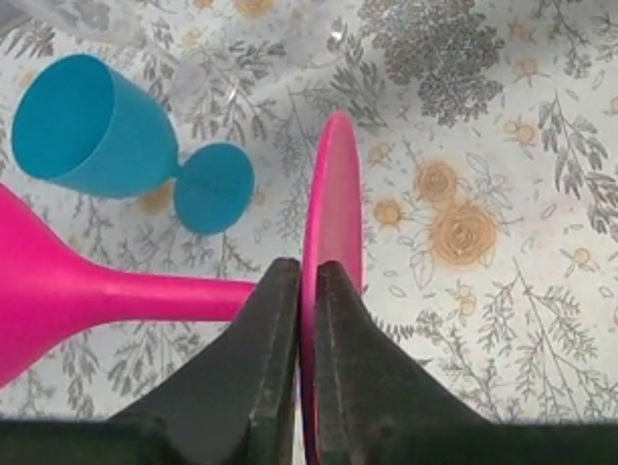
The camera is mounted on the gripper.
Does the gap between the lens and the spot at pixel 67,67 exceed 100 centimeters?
no

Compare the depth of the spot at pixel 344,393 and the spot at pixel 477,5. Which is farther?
the spot at pixel 477,5

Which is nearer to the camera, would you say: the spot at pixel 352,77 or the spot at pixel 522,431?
the spot at pixel 522,431

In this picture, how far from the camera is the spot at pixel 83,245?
approximately 67.5 centimeters

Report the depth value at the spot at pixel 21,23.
approximately 82.5 centimeters

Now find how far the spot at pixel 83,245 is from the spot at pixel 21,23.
approximately 30.0 centimeters

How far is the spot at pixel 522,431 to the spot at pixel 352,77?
approximately 56.7 centimeters

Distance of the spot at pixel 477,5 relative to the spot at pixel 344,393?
approximately 51.2 centimeters

